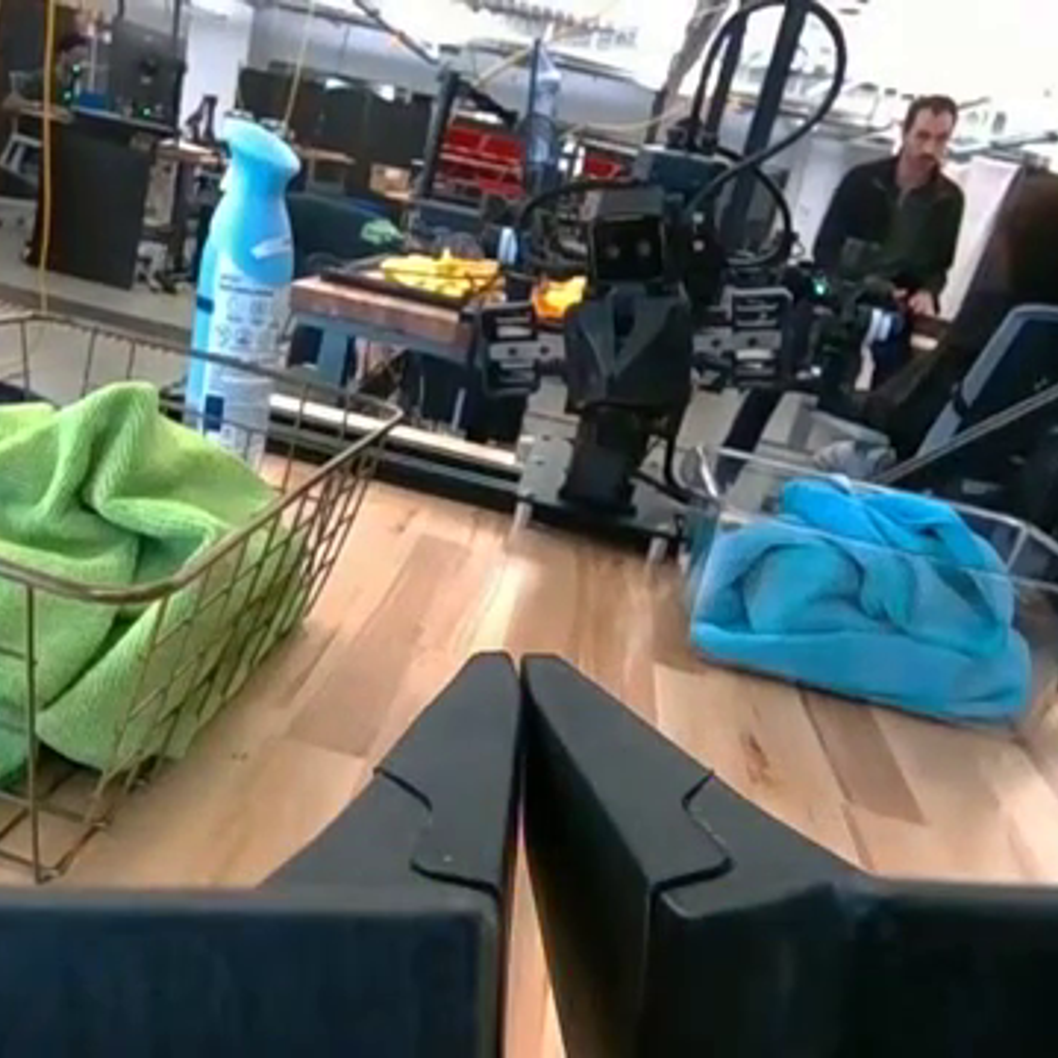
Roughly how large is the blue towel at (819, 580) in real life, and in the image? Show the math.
Actual size ~ 18.5 cm
Endpoints: (708, 554), (1011, 627)
Apparent size = sqrt((1011 - 708)**2 + (627 - 554)**2) = 312 px
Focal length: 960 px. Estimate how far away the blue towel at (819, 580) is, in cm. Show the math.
Depth = focal length * actual size / apparent size = 960 * 18.5 / 312 = 56.9 cm
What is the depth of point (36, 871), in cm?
32.0
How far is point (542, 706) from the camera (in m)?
0.09
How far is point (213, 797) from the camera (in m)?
0.38
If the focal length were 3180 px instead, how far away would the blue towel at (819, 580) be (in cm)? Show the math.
Depth = focal length * actual size / apparent size = 3180 * 18.5 / 312 = 188.6 cm
